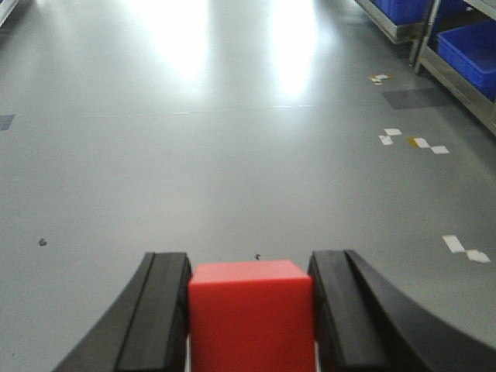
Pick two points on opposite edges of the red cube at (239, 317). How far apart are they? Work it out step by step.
Physical size ~ 3.4 cm
Edges: (190, 319), (312, 315)
Apparent size = sqrt((312 - 190)**2 + (319 - 315)**2) = 122 px
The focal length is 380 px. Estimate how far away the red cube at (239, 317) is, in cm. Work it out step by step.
Depth = focal length * physical size / apparent size = 380 * 3.4 / 122 = 10.6 cm
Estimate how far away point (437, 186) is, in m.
1.567
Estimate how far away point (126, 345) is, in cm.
8.3
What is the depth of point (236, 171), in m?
1.620
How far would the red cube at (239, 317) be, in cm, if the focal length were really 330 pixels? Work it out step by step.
Depth = focal length * physical size / apparent size = 330 * 3.4 / 122 = 9.2 cm
